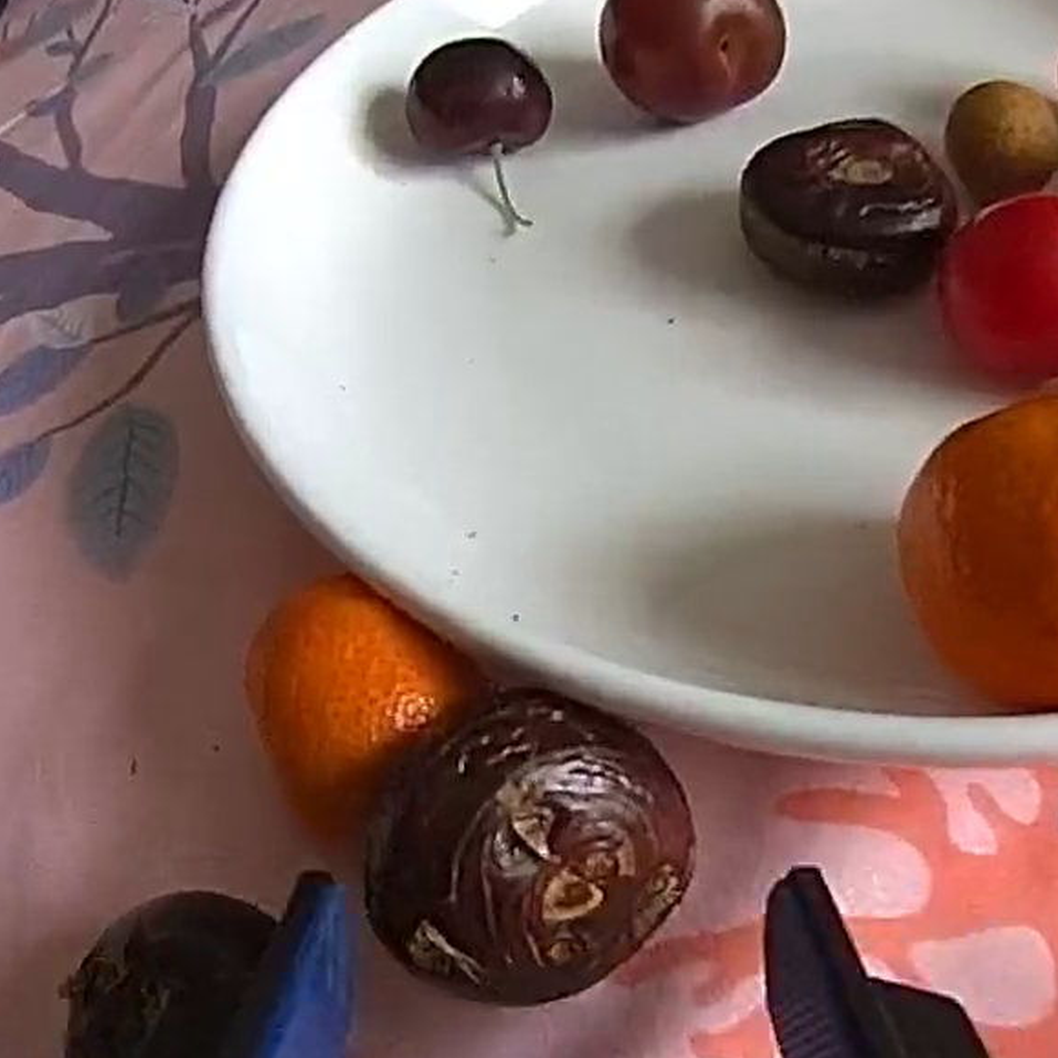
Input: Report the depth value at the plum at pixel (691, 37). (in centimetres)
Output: 21.3 cm
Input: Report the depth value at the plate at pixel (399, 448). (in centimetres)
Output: 18.1 cm
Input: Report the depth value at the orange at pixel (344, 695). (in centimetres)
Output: 13.8 cm
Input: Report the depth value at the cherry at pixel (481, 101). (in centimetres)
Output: 22.0 cm
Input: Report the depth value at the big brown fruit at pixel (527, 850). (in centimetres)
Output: 12.4 cm
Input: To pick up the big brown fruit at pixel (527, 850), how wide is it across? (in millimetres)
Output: 38 mm
